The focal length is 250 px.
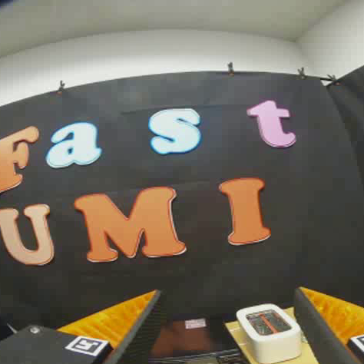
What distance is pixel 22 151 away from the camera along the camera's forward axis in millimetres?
917

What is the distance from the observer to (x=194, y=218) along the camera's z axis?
0.88 meters

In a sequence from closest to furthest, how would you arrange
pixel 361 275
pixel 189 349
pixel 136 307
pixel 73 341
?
1. pixel 73 341
2. pixel 136 307
3. pixel 189 349
4. pixel 361 275

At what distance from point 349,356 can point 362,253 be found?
1118mm

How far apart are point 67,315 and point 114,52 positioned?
5.878 ft

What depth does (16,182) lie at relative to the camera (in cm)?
89.4

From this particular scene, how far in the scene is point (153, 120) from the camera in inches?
37.13

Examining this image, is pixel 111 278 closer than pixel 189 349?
No

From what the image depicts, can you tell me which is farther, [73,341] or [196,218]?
[196,218]

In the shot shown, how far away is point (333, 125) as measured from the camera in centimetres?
97.1

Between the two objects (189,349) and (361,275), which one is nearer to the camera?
(189,349)

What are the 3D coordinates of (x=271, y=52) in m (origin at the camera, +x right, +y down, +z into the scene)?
(0.621, -1.180, 1.614)

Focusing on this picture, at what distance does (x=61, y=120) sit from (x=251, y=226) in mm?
907

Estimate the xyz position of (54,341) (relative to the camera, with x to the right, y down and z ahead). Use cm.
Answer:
(-5.6, 6.9, 7.1)

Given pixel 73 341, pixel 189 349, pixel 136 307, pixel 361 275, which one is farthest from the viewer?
pixel 361 275

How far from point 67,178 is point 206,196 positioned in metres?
0.54

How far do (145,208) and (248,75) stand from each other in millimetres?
778

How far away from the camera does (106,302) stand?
820mm

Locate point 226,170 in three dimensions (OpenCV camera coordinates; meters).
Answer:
(0.160, -0.048, 0.915)

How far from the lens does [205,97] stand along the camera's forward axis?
0.97 metres

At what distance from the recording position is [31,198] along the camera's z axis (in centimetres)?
88.4

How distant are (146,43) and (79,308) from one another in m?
1.85

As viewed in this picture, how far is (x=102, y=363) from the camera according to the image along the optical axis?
0.218ft
